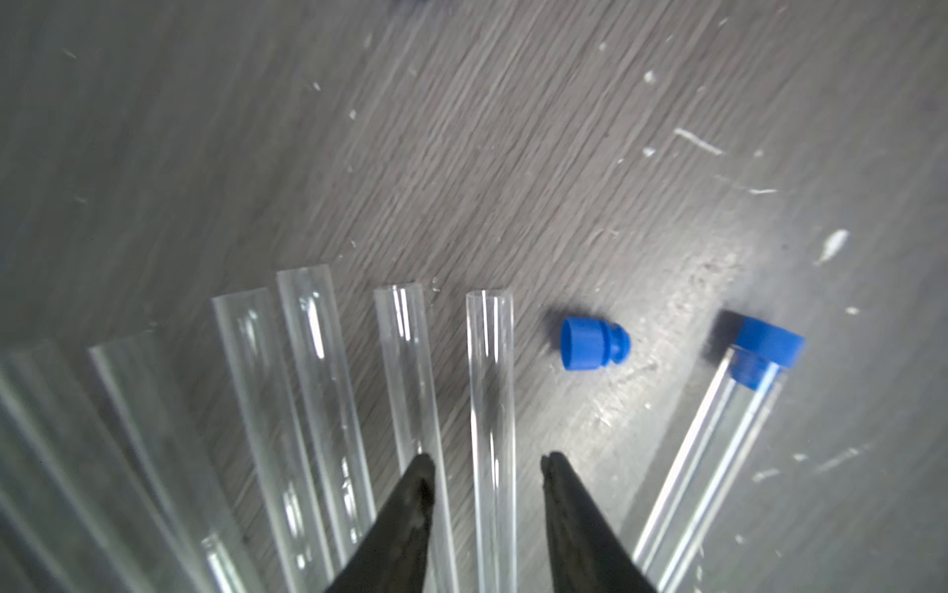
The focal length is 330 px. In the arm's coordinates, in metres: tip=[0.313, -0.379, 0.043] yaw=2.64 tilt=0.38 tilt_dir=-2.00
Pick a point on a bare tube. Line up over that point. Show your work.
Bare tube: at (490, 391)
Going straight down, the gripper lands at: (479, 430)
Error right in the image ≈ 0.003 m
Error up in the image ≈ 0.014 m
Image right, in the arm's axes = (cos(yaw), sin(yaw)) = (cos(2.64), sin(2.64)) = (-0.877, 0.481)
Image up, in the arm's axes = (-sin(yaw), cos(yaw)) = (-0.481, -0.877)
Move = error right × image right + error up × image up = 0.003 × (-0.877, 0.481) + 0.014 × (-0.481, -0.877) = (-0.009, -0.011) m
New position = tip + move = (0.313, -0.379) + (-0.009, -0.011) = (0.304, -0.390) m
Length of the move = √((-0.009)² + (-0.011)²) = 0.014 m
Lined up before moving (within 0.02 m)? 0.014 < 0.02, so yes
